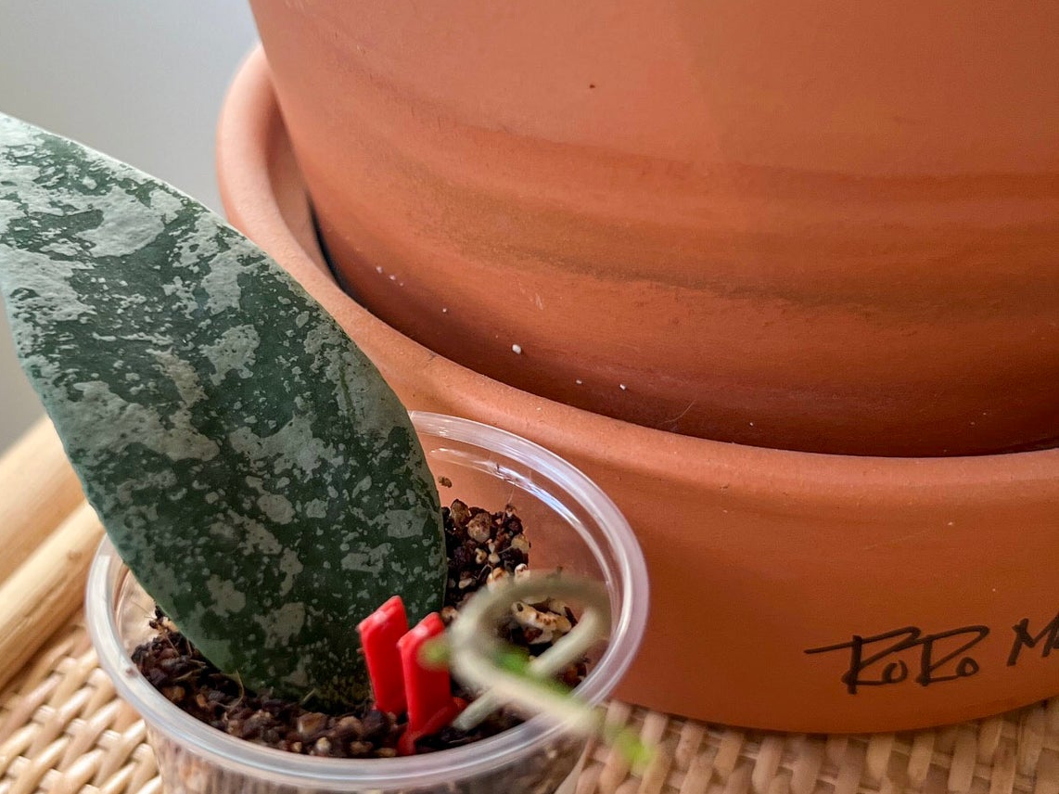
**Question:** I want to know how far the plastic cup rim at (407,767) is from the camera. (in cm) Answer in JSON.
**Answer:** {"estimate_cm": 23.2}

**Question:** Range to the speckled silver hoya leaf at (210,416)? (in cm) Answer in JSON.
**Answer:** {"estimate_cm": 25.2}

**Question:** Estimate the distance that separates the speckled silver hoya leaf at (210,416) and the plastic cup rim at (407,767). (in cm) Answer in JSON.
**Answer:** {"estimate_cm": 5.1}

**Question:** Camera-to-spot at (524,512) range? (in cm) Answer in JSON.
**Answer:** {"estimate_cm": 27.7}

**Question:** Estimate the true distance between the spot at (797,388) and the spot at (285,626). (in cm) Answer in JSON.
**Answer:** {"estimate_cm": 7.5}

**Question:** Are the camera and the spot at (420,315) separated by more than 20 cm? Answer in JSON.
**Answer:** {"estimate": true}

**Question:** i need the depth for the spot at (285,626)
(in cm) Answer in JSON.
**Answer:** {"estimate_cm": 25.2}

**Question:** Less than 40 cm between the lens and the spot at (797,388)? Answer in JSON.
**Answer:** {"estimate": true}

